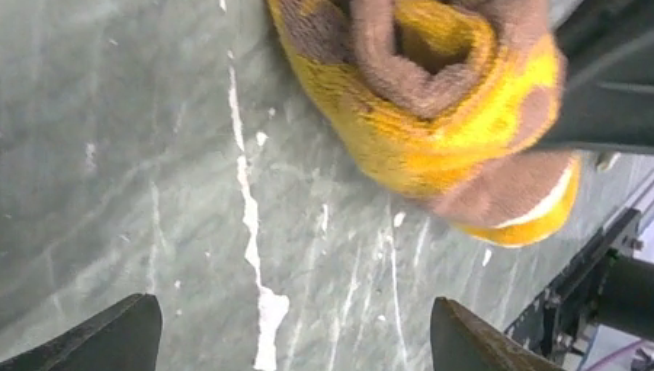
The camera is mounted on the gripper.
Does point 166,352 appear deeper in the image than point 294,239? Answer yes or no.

No

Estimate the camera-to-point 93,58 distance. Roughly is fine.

151 mm

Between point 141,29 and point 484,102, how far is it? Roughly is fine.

88 mm

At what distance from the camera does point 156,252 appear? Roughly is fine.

177 mm

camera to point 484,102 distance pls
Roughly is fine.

161 mm

